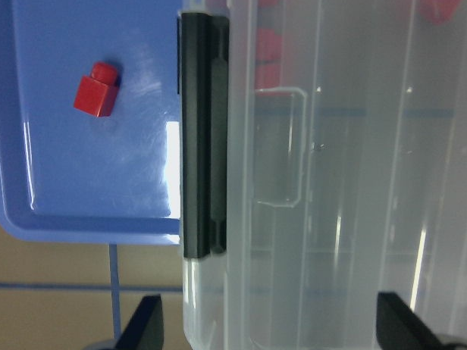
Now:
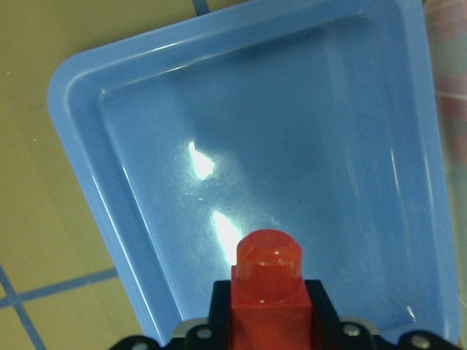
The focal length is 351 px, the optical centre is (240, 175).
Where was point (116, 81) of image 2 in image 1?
out of view
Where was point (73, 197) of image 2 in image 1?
out of view
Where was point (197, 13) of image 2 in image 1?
out of view
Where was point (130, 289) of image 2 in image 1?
out of view
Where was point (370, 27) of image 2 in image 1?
out of view
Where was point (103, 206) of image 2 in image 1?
out of view
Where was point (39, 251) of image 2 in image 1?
out of view
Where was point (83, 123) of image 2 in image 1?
out of view
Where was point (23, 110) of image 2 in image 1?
out of view
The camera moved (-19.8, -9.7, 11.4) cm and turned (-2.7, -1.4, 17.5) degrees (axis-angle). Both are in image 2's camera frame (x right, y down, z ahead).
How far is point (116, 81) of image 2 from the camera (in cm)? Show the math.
Match in image 1: out of view, so can't triangulate
Estimated depth ≈ 26.2 cm
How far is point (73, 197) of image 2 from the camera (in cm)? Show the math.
Match in image 1: out of view, so can't triangulate
Estimated depth ≈ 28.9 cm
